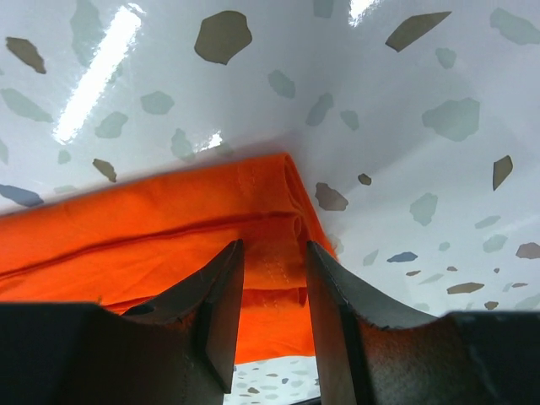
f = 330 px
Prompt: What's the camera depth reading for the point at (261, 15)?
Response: approx. 99 mm

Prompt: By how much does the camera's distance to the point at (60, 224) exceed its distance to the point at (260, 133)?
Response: approx. 28 mm

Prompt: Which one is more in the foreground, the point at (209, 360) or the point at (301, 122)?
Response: the point at (209, 360)

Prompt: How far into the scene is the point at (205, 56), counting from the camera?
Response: approx. 107 mm

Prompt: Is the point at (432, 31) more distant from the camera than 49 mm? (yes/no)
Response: yes

